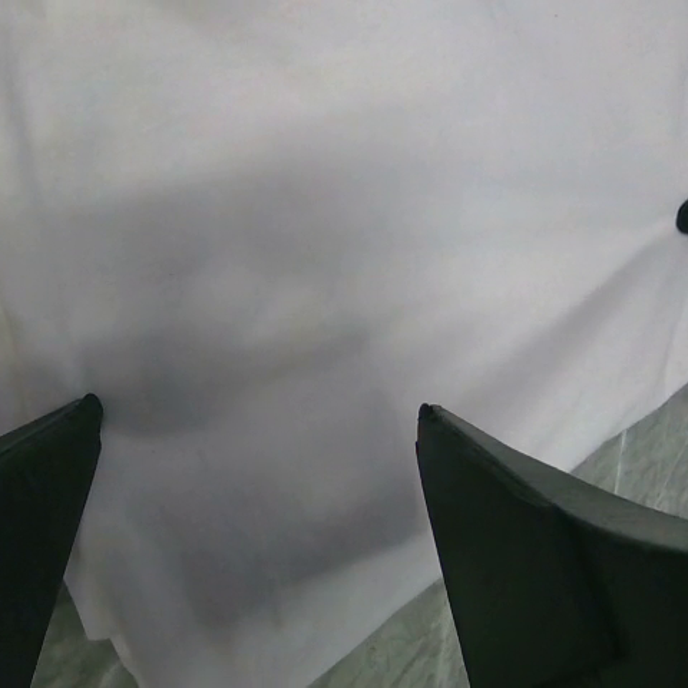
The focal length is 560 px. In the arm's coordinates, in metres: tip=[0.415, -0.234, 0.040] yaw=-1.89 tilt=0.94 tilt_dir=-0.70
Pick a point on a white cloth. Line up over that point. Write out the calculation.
White cloth: at (273, 225)
Where the gripper would land: (231, 406)
Offset right in the image ~ 0.011 m
Offset up in the image ~ 0.052 m
Image right, in the arm's axes = (cos(yaw), sin(yaw)) = (cos(-1.89), sin(-1.89)) = (-0.314, -0.949)
Image up, in the arm's axes = (-sin(yaw), cos(yaw)) = (0.949, -0.314)
Move = offset right * image right + offset up * image up = 0.011 * (-0.314, -0.949) + 0.052 * (0.949, -0.314) = (0.046, -0.027) m
Goal = tip + move = (0.415, -0.234) + (0.046, -0.027) = (0.461, -0.261) m
Distance to move = sqrt(0.046**2 + (-0.027)**2) = 0.053 m
Lined up before the move (within 0.02 m)? 0.053 >= 0.02, so no
